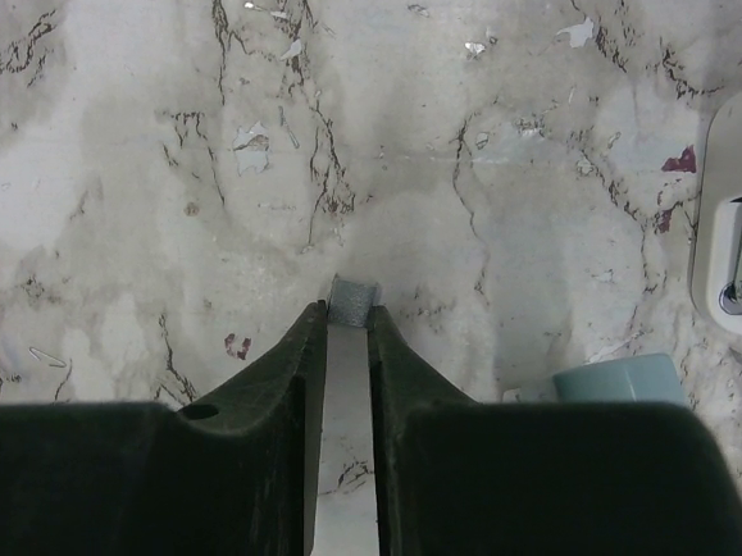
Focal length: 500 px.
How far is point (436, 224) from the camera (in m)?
0.146
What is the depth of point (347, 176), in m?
0.144
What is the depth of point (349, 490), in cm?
16.6
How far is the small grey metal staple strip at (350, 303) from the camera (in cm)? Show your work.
Real size ≈ 1.4 cm
Edge pixels: (346, 326), (355, 282)
Size in pixels = √((355 - 346)² + (326 - 282)²) = 45 px
Distance from the camera = focal length × real size / size in pixels = 500 × 1.4 / 45 = 15.6 cm
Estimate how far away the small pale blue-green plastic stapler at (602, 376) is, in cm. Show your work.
Real size ≈ 2.1 cm
Edge pixels: (554, 375), (679, 380)
Size in pixels = √((679 - 554)² + (380 - 375)²) = 125 px
Distance from the camera = focal length × real size / size in pixels = 500 × 2.1 / 125 = 8.4 cm
